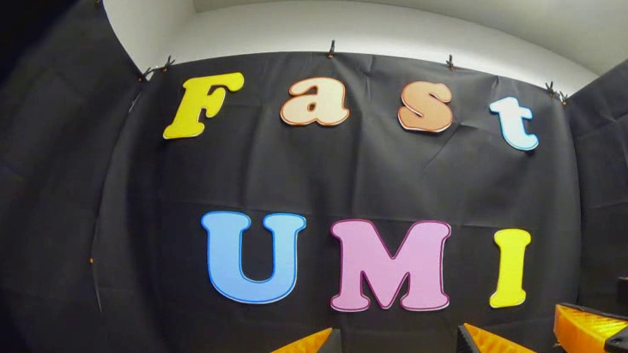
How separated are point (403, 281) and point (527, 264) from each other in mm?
346

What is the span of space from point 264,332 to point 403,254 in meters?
0.411

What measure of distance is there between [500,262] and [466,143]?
0.383 metres

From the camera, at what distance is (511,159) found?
625 mm

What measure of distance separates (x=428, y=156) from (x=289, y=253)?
17.63 inches

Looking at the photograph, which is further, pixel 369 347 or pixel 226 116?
pixel 226 116

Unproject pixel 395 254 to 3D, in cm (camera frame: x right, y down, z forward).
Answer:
(18.3, 20.5, 58.7)

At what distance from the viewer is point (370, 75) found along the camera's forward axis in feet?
2.659

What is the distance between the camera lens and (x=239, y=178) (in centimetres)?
73.1

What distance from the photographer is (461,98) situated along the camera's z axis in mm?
738

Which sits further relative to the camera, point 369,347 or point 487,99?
point 487,99

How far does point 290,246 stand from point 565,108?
41.97 inches

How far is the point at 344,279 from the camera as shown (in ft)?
1.923

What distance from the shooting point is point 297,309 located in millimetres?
577

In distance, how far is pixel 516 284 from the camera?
0.501 m

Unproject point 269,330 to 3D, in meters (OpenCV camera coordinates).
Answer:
(-0.135, 0.408, 0.568)

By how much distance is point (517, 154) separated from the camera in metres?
0.627

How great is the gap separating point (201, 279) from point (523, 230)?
878mm

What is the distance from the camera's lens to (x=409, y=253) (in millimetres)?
580

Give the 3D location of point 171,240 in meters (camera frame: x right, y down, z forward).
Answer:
(-0.431, 0.184, 0.708)

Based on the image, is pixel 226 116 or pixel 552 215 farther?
pixel 226 116
